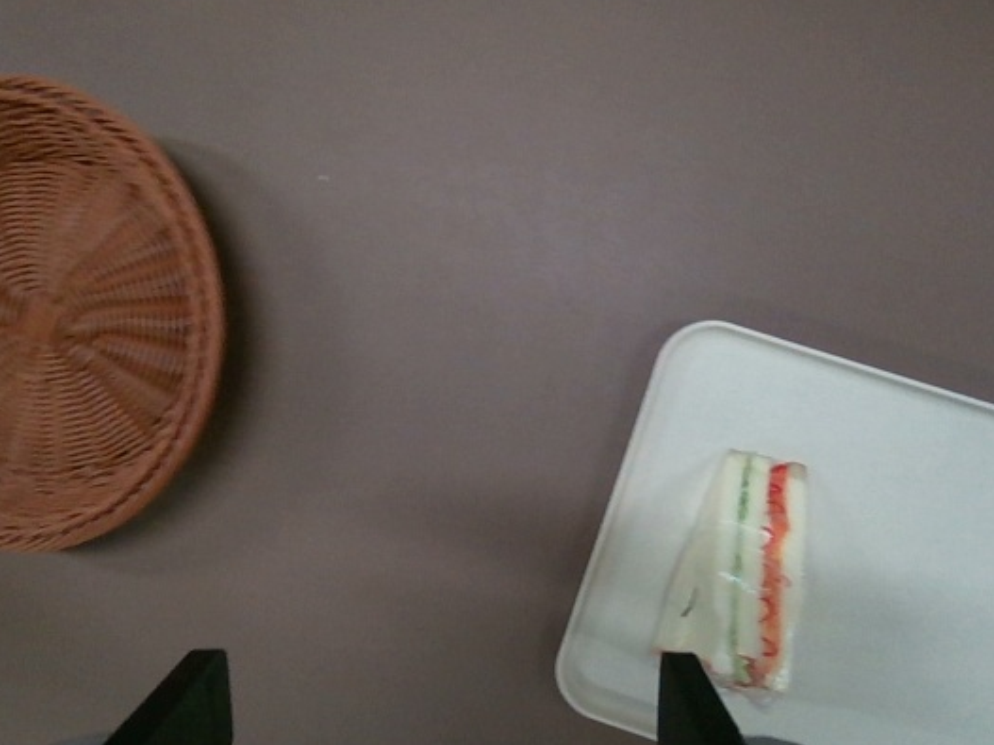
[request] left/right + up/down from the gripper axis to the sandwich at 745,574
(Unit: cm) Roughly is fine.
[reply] In the gripper's frame, pointing the fingers straight at the sandwich at 745,574 calls for a shift of 14 centimeters to the right and 6 centimeters down.
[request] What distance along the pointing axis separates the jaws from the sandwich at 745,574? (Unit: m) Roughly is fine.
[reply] Approx. 0.22 meters.
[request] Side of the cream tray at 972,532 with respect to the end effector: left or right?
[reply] My answer: right.
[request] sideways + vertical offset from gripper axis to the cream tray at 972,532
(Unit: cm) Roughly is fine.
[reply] Move 29 centimeters to the right and 6 centimeters down.
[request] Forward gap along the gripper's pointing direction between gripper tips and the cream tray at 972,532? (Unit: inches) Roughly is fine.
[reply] 10 inches along the approach axis.
